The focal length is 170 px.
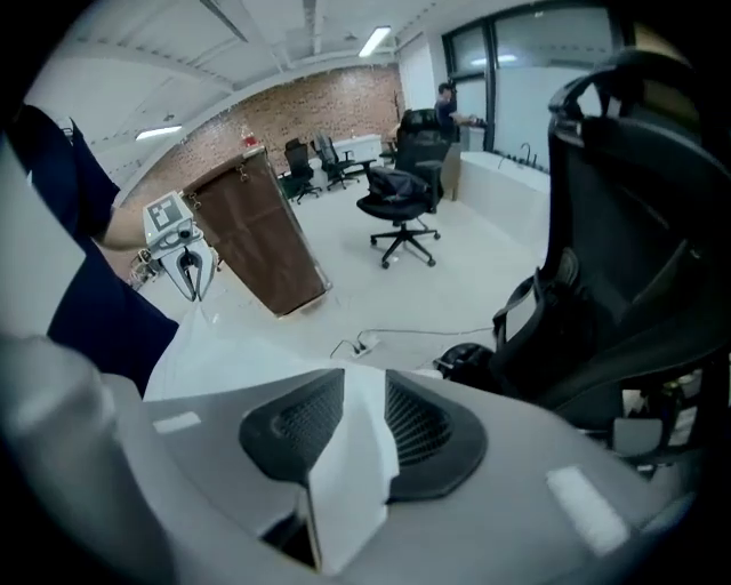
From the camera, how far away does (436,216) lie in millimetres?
1886

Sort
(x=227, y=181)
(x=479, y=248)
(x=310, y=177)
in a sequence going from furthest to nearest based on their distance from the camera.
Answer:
1. (x=310, y=177)
2. (x=479, y=248)
3. (x=227, y=181)

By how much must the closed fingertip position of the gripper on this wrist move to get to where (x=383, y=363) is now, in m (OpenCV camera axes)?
(0.114, 0.409, 0.850)

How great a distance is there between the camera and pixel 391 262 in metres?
1.500

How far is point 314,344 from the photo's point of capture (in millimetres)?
1106

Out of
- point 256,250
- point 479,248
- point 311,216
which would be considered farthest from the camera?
point 311,216

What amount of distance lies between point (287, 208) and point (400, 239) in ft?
3.313

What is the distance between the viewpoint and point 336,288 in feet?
4.623

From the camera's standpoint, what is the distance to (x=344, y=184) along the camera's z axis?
10.492 ft

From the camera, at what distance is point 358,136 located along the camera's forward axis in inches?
128.28

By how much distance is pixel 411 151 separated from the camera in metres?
1.153

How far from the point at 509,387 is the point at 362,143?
4.342m

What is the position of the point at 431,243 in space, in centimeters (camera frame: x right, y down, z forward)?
(64.0, -40.5, 157.7)

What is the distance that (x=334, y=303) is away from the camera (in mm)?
1310

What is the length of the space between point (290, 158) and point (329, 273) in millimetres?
2946

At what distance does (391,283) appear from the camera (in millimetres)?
1341

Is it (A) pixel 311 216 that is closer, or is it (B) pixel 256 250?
(B) pixel 256 250

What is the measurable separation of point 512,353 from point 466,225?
1723 millimetres

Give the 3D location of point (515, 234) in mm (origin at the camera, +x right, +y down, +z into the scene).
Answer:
(1527, -516, 1372)

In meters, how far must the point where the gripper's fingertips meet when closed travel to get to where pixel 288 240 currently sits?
0.864

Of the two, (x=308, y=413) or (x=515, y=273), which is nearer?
(x=308, y=413)

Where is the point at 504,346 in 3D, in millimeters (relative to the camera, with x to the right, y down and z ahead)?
(411, 180, 409)

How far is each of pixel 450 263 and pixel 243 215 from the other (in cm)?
147.3

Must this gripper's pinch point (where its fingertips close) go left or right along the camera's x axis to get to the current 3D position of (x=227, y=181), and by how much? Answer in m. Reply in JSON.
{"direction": "left", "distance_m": 0.546}

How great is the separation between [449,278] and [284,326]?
1.341 m

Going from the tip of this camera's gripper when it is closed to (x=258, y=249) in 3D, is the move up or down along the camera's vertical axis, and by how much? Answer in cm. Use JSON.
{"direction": "up", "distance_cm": 23.2}
